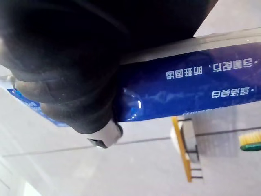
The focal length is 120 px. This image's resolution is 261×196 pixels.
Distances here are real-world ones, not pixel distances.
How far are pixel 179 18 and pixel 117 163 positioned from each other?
674 mm

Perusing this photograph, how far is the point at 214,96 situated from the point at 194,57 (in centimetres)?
2.9

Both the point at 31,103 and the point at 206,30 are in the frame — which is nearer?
the point at 31,103

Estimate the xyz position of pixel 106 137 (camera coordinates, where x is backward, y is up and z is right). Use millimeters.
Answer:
(-91, -25, -15)

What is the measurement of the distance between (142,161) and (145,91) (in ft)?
1.950

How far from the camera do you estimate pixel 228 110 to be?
41.6 cm

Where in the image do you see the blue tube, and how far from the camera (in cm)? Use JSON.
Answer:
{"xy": [191, 87], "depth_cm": 8.2}

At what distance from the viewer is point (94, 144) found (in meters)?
0.094

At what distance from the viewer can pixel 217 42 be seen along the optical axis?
0.253 ft

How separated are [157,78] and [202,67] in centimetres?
2.8

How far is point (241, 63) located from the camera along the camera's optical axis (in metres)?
0.077

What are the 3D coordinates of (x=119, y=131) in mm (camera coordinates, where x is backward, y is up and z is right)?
(-100, -23, -6)

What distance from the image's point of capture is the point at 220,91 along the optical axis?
0.081 metres

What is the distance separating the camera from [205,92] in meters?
0.082

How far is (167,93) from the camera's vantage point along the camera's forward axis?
0.084m

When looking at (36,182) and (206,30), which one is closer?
(206,30)

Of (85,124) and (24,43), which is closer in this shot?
(24,43)

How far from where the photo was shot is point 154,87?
0.275 ft
